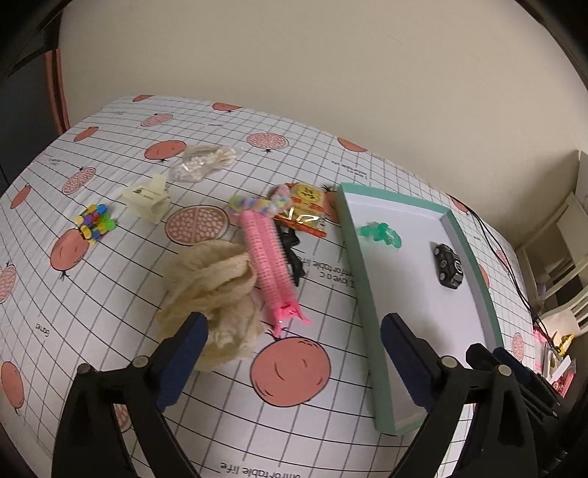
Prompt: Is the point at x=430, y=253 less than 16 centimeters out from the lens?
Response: No

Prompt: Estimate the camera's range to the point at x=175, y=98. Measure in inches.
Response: 16.4 inches

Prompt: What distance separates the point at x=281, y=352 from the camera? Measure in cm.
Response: 18.1 centimeters

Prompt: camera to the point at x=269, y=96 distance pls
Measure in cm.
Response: 41.6 centimeters

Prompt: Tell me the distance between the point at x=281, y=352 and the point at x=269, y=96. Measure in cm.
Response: 49.6 centimeters

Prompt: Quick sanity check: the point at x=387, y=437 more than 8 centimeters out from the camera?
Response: Yes

